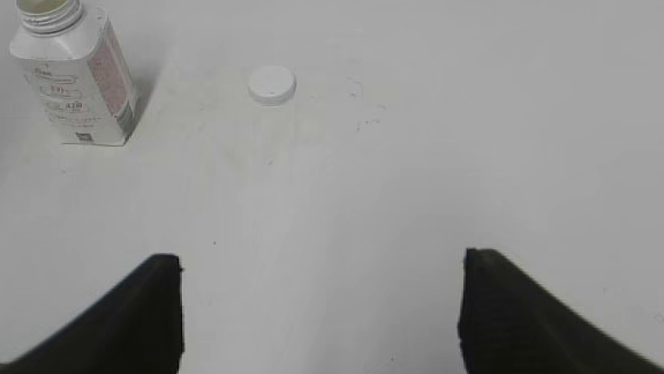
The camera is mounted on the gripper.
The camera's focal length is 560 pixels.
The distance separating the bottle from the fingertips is 32.1 cm.
